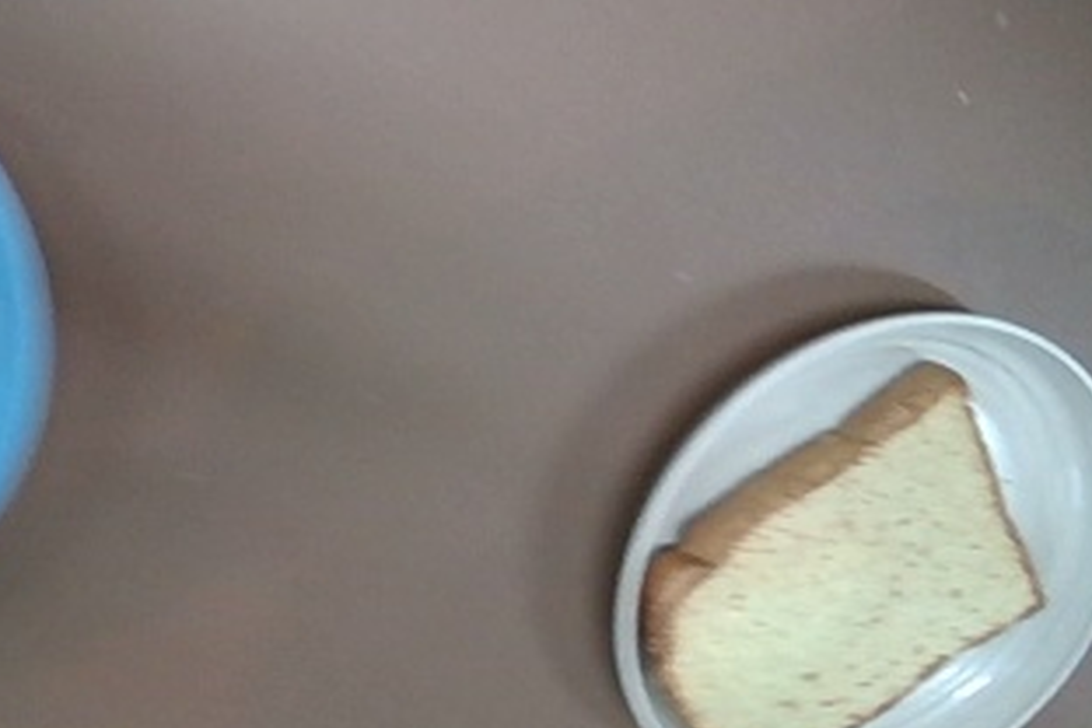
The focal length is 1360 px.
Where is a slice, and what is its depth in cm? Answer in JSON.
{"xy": [866, 558], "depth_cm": 48.0}
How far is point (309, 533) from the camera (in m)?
0.452
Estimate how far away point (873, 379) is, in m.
0.469
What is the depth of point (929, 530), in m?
0.483
